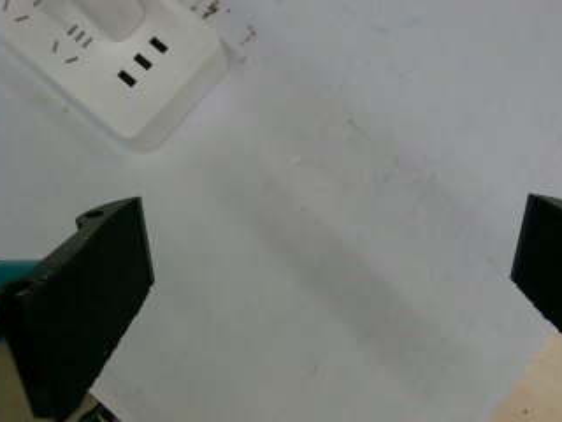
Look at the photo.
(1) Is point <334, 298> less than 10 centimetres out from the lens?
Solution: No.
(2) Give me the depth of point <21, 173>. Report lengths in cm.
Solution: 25.3 centimetres.
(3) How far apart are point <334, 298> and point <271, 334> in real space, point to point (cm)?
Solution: 4.5 centimetres.
